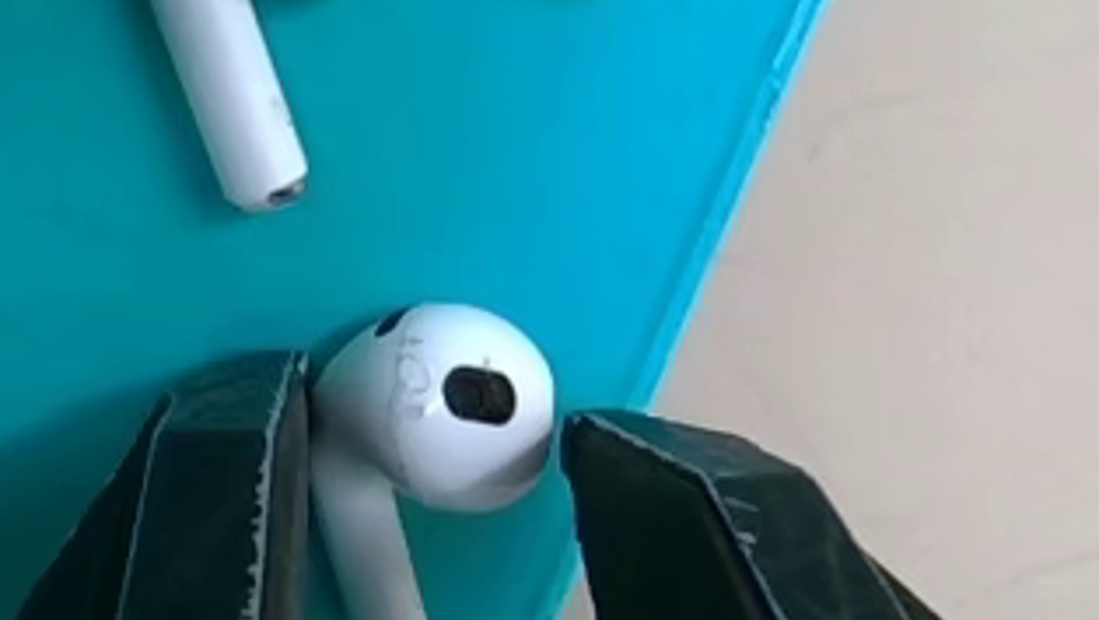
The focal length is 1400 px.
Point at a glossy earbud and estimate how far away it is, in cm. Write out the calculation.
Location: (428, 411)
Opposite edges: (334, 575), (500, 316)
Size in pixels = √((500 - 334)² + (575 - 316)²) = 308 px
Physical size ≈ 2.2 cm
Depth = focal length · physical size / size in pixels = 1400 · 2.2 / 308 = 10.0 cm
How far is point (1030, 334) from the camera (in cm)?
12.0
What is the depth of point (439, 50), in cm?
9.6
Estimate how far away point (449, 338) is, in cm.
9.4
